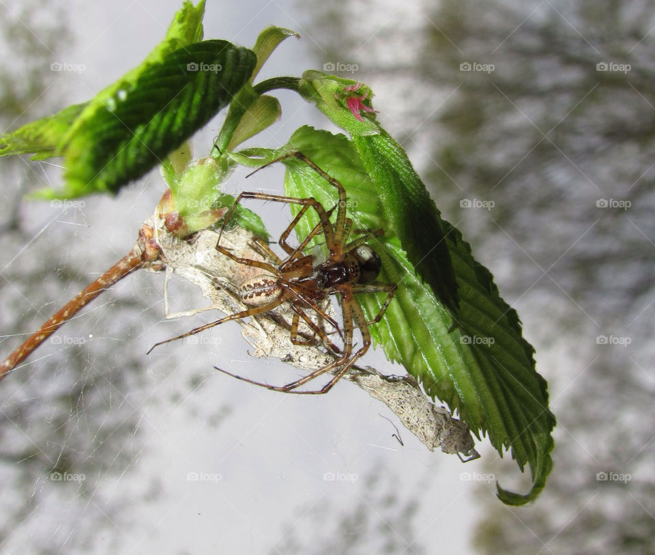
From the lens, the spider at x=312, y=280 is about 5.5 centimeters away.
The estimated width of the spider at x=312, y=280 is 1.7 centimeters.
The green leaf at x=429, y=328 sits 4.7 centimeters from the camera.
